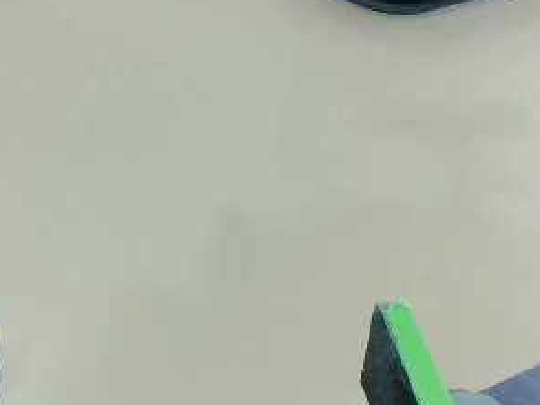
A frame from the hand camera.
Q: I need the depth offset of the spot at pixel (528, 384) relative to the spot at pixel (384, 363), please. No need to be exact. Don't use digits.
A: one hundred thirty-one centimetres
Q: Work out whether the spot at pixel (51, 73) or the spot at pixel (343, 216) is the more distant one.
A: the spot at pixel (343, 216)
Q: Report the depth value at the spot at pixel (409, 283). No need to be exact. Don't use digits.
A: thirty-six centimetres
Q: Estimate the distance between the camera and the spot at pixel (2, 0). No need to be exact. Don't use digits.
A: twenty-seven centimetres
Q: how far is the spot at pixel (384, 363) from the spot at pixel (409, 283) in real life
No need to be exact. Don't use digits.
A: twenty-five centimetres
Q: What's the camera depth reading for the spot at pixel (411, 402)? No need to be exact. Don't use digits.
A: eleven centimetres
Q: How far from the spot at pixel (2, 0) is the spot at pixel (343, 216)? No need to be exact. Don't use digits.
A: twenty centimetres
